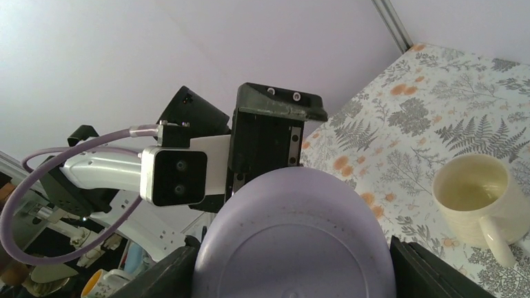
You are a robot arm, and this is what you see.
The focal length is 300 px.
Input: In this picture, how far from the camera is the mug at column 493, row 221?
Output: 33.0 cm
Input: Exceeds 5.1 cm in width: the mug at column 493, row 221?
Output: Yes
